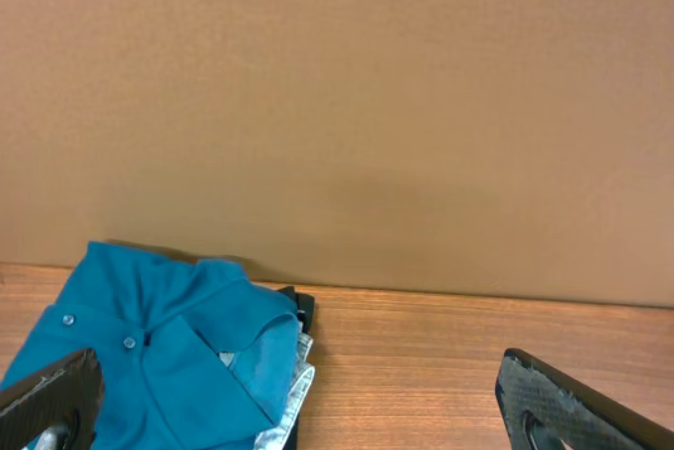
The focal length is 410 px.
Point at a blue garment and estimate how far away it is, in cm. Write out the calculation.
Position in the image: (160, 311)
Edge pixels: (29, 336), (291, 373)
Size in pixels = sqrt((291 - 29)**2 + (373 - 336)**2) = 265 px
Real size ~ 26.1 cm
Depth = focal length * real size / size in pixels = 410 * 26.1 / 265 = 40.4 cm
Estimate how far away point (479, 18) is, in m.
0.28
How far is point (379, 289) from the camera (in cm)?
58.7
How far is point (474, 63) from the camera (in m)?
0.31
